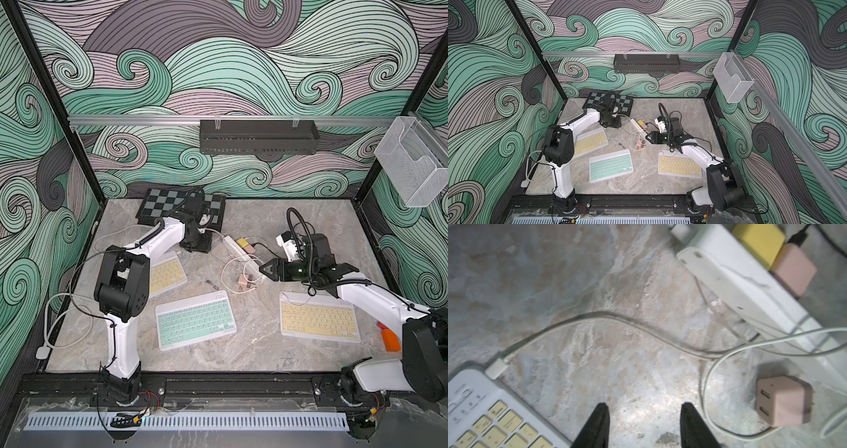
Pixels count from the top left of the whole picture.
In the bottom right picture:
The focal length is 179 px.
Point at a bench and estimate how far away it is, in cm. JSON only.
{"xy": [557, 272], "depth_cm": 15.9}
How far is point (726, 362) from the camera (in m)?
0.20
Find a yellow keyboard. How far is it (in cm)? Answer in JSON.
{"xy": [477, 425], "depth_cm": 15.5}
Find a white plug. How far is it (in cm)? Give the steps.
Pixel: (495, 368)
Endpoints: (488, 376), (504, 361)
Size in pixels = √((504 − 488)² + (376 − 361)²) = 22 px
Actual size ≈ 1.8 cm
Depth = focal length × actual size ÷ size in pixels = 179 × 1.8 ÷ 22 = 14.6 cm
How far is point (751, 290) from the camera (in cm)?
14.1
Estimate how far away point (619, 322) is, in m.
0.17
